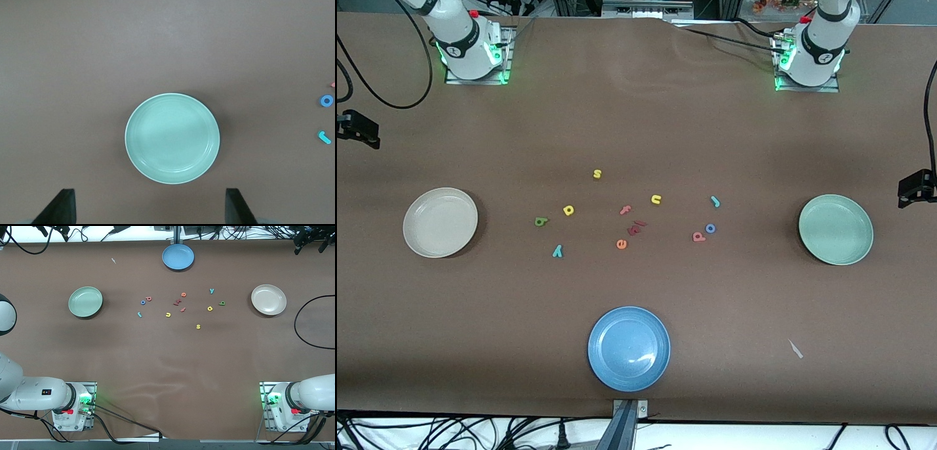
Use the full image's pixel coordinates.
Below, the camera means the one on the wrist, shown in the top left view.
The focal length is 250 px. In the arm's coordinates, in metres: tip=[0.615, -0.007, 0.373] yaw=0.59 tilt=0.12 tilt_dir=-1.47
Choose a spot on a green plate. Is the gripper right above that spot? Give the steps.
Green plate: at (171, 138)
Going straight down, the gripper lands at: (171, 95)
Error right in the image ≈ -0.001 m
Error up in the image ≈ -0.097 m
Image right, in the arm's axes = (cos(yaw), sin(yaw)) = (cos(0.59), sin(0.59)) = (0.831, 0.556)
Image up, in the arm's axes = (-sin(yaw), cos(yaw)) = (-0.556, 0.831)
Move = error right × image right + error up × image up = -0.001 × (0.831, 0.556) + (-0.097) × (-0.556, 0.831) = (0.053, -0.081) m
Goal = tip + move = (0.615, -0.007) + (0.053, -0.081) = (0.668, -0.088) m
Distance to move = √(0.053² + (-0.081)²) = 0.097 m
Lined up (within 0.02 m)? 0.097 ≥ 0.02, so no
